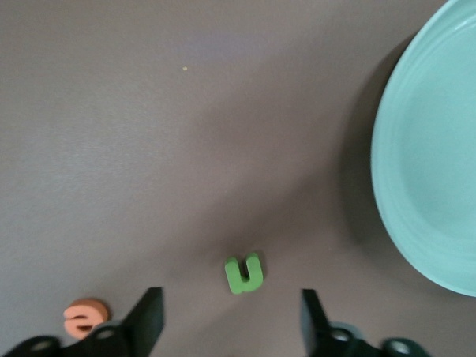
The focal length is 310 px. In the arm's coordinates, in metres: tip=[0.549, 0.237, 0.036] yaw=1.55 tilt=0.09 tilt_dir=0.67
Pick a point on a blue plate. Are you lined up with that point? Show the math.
Blue plate: pixel (439, 138)
Where the gripper would land: (234, 269)
Gap right in the image ≈ 0.132 m
Gap up in the image ≈ 0.085 m
Image right, in the arm's axes = (cos(yaw), sin(yaw)) = (cos(1.55), sin(1.55)) = (0.021, 1.000)
Image up, in the arm's axes = (-sin(yaw), cos(yaw)) = (-1.000, 0.021)
Move = gap right × image right + gap up × image up = 0.132 × (0.021, 1.000) + 0.085 × (-1.000, 0.021) = (-0.082, 0.134) m
Target = tip + move = (0.549, 0.237) + (-0.082, 0.134) = (0.467, 0.371) m
Length of the move = √((-0.082)² + 0.134²) = 0.157 m
Lined up (within 0.02 m)? 0.157 ≥ 0.02, so no
